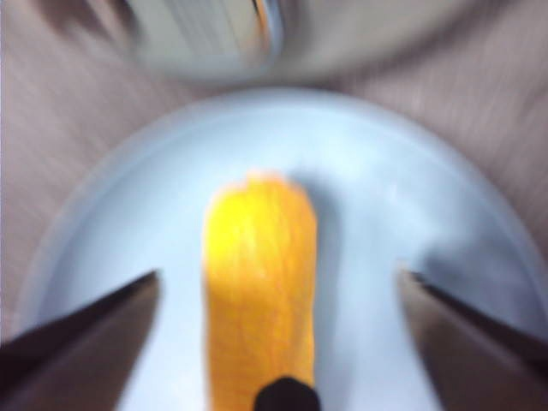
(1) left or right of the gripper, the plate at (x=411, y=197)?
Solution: Easy: right.
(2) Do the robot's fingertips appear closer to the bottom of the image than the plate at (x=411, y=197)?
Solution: Yes.
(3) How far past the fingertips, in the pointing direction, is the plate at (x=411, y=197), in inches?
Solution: 1.0 inches ahead.
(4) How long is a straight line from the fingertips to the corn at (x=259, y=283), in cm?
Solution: 1.5 centimetres from the fingertips.
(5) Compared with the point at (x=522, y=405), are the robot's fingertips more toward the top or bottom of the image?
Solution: The robot's fingertips are nearer the top of the image than the point at (x=522, y=405).
